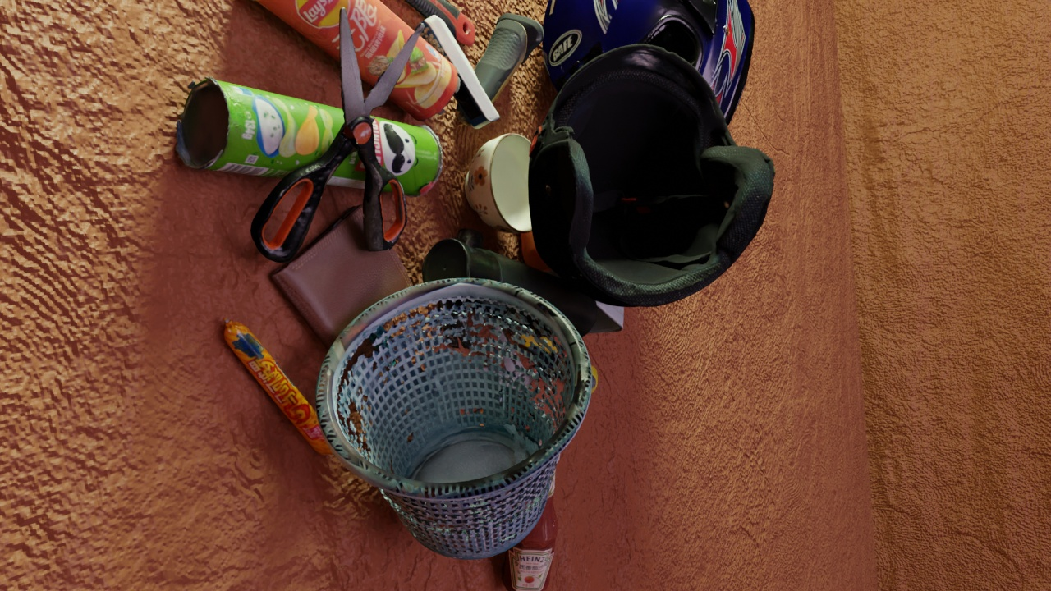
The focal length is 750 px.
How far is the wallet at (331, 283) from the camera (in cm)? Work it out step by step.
Opposite edges: (304, 319), (393, 250)
Physical span across the line of sight ≈ 10.5 cm
Span in pixels = √((393 − 304)² + (319 − 250)²) = 113 px
Distance = focal length × physical span / span in pixels = 750 × 10.5 / 113 = 69.7 cm
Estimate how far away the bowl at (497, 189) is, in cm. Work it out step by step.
Opposite edges: (506, 133), (508, 232)
Physical span across the line of sight ≈ 11.4 cm
Span in pixels = √((508 − 506)² + (232 − 133)²) = 99 px
Distance = focal length × physical span / span in pixels = 750 × 11.4 / 99 = 86.4 cm
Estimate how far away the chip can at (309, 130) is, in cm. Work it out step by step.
Opposite edges: (177, 120), (442, 153)
Physical span across the line of sight ≈ 23.1 cm
Span in pixels = √((442 − 177)² + (153 − 120)²) = 267 px
Distance = focal length × physical span / span in pixels = 750 × 23.1 / 267 = 64.9 cm
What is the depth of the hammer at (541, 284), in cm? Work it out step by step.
Opposite edges: (424, 258), (617, 322)
Physical span across the line of sight ≈ 25.0 cm
Span in pixels = √((617 − 424)² + (322 − 258)²) = 203 px
Distance = focal length × physical span / span in pixels = 750 × 25.0 / 203 = 92.4 cm
